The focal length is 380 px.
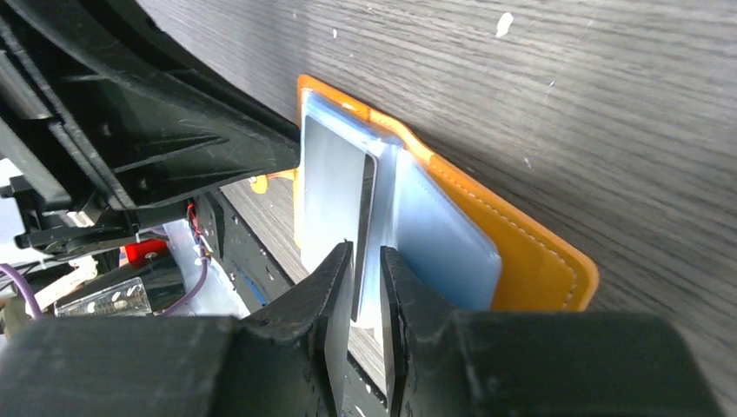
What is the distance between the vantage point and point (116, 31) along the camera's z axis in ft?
0.491

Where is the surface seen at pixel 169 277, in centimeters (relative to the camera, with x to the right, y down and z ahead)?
(-38.4, 12.9, 71.1)

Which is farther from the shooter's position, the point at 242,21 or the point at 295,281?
the point at 295,281

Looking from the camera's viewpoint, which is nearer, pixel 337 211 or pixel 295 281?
pixel 337 211

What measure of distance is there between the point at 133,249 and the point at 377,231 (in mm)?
746

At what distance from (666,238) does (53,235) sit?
42.8 cm

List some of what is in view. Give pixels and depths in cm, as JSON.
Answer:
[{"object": "holder", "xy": [521, 251], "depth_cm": 10.9}, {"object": "card", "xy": [335, 191], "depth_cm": 16.3}]

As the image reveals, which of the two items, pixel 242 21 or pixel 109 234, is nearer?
pixel 242 21

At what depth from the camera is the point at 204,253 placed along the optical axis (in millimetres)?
492

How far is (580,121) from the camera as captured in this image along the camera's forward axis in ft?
0.297

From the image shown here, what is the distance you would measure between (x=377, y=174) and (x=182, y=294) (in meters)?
0.721

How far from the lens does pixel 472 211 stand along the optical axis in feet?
0.390

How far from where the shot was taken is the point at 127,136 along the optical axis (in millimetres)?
160

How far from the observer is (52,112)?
13.4cm

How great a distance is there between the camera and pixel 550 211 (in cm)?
10.3

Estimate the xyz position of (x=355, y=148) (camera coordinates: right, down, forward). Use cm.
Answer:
(-0.6, -2.4, 14.4)

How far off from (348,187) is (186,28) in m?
0.258

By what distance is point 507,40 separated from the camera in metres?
0.099
